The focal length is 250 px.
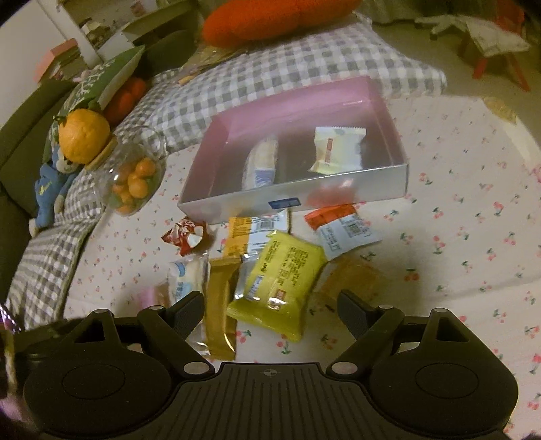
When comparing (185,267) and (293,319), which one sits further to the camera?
(185,267)

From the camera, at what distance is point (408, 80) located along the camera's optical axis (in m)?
0.29

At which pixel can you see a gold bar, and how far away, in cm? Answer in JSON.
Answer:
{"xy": [219, 301], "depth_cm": 23.6}

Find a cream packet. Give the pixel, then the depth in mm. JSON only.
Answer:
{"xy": [334, 150], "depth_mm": 268}

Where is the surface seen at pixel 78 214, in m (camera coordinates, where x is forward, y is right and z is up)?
(0.495, -0.484, 0.047)

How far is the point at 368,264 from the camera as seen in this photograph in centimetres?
21.1

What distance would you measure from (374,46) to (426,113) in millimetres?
150

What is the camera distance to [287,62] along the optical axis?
352mm

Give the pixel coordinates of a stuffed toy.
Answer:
(50, 189)

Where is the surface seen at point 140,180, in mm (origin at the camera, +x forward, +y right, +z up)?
(402, -235, 94)

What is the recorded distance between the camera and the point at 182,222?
0.976ft

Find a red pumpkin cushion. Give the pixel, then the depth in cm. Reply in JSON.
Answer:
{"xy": [271, 17], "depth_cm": 33.7}

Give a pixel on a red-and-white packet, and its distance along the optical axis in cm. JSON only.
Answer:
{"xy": [341, 228], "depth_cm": 21.9}

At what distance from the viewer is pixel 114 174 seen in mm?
378

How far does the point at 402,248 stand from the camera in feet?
0.67

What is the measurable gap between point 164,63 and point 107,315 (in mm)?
925

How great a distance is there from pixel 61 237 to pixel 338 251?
56.4 cm

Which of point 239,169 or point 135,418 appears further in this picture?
point 239,169

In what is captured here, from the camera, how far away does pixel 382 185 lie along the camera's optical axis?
0.22 meters

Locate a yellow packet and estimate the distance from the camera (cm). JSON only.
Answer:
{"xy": [280, 284], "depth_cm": 20.2}

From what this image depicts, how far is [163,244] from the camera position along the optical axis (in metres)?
0.34

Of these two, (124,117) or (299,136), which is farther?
(124,117)

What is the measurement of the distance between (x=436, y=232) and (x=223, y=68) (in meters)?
0.50
